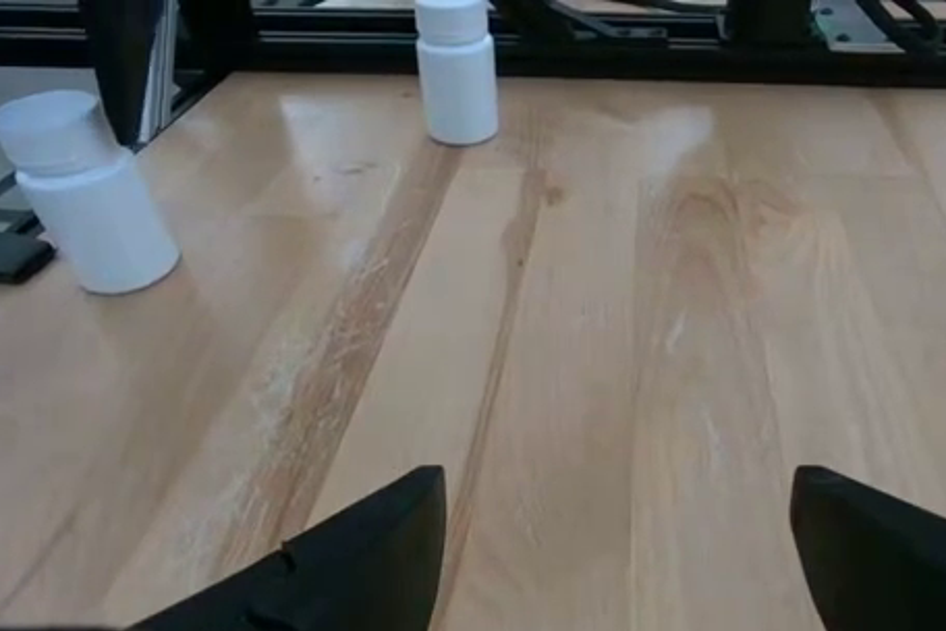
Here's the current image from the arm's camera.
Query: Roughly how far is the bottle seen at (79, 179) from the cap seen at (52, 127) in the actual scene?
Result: 1.9 cm
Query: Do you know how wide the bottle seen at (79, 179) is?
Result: 4.0 cm
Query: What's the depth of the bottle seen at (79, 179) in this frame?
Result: 24.6 cm
